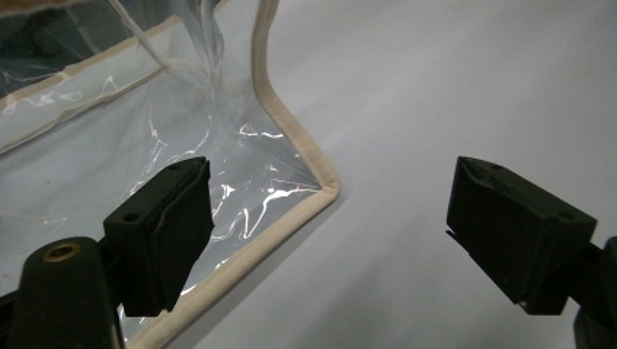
measured depth of pixel <310, 47> (centimeters) ... 29.6
pixel <271, 195> z distance from camera (centimeters) ... 18.1
camera range to pixel <198, 223> (centimeters) ... 9.0
distance from camera to pixel <239, 134> (centimeters) ... 22.3
pixel <396, 258> distance from viewpoint (centimeters) ... 14.4
Distance (pixel <230, 215>, pixel <198, 223>) (centimeters) ... 8.7
pixel <275, 121> camera range (centimeters) ... 16.7
pixel <230, 215> distance from viewpoint (centimeters) ... 17.5
